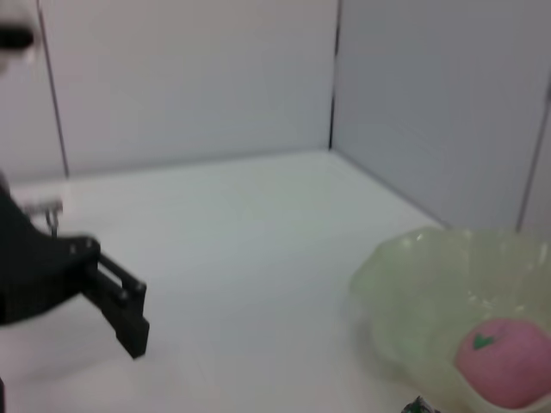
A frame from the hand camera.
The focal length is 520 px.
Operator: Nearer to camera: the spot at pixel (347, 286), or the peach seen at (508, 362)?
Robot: The peach seen at (508, 362).
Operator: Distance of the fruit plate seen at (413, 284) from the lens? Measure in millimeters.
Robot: 457 millimetres.
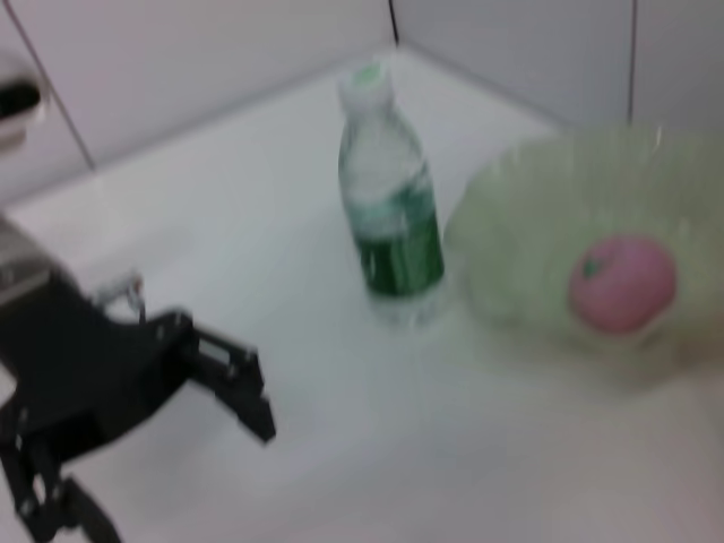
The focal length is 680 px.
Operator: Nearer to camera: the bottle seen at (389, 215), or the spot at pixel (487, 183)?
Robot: The bottle seen at (389, 215).
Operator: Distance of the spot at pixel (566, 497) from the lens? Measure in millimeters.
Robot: 370 millimetres.
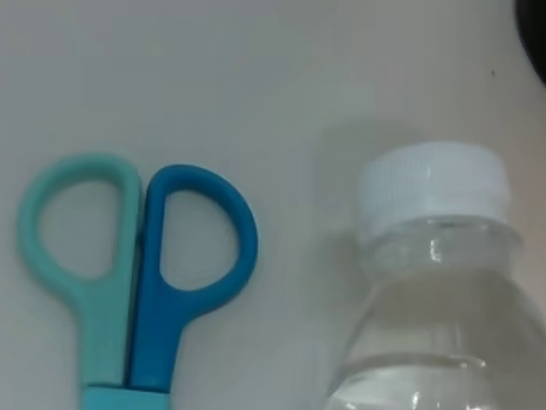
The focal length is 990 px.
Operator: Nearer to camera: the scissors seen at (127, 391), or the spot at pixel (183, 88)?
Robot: The scissors seen at (127, 391).
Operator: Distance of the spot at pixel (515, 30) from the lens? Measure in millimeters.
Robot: 274 millimetres.
